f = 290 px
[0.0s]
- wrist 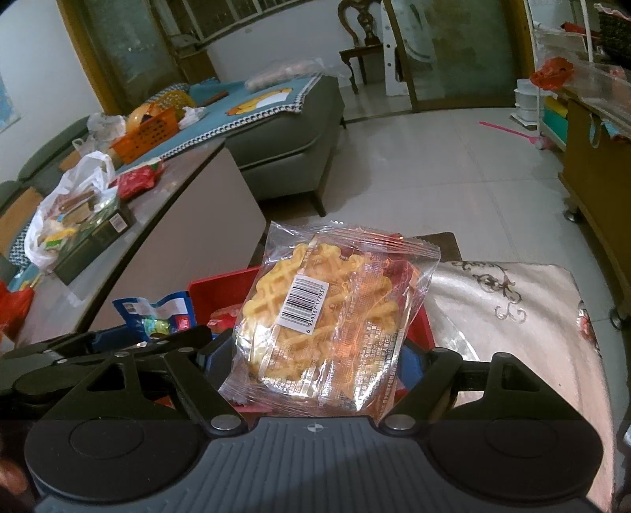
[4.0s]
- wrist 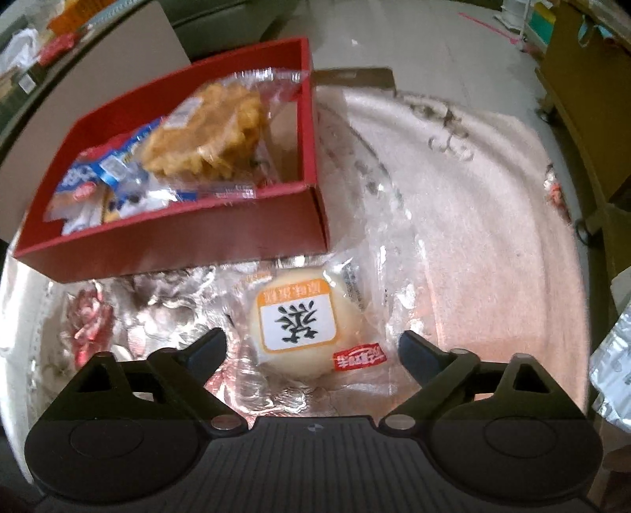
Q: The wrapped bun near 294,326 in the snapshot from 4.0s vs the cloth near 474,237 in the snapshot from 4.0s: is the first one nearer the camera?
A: Yes.
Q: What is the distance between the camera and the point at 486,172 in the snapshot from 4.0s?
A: 7.6 in.
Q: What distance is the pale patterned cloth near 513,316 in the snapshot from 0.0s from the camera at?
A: 10.6 in.
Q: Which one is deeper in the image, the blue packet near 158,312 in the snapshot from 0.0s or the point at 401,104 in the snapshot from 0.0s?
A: The point at 401,104 in the snapshot from 0.0s.
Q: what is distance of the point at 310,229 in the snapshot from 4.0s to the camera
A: 6.3 in.
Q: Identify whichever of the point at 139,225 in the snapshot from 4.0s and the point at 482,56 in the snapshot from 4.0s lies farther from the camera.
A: The point at 482,56 in the snapshot from 4.0s.
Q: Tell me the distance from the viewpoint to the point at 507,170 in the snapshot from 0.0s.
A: 34.0 in.
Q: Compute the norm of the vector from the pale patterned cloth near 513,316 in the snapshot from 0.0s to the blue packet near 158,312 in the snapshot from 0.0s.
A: 13.4 in.
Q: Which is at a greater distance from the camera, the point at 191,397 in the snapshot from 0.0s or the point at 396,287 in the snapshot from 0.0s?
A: The point at 396,287 in the snapshot from 0.0s.
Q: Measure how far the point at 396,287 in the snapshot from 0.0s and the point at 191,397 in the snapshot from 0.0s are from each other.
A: 3.9 in.
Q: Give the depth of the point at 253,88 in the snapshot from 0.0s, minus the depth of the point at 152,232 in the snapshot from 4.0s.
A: 34.4 in.
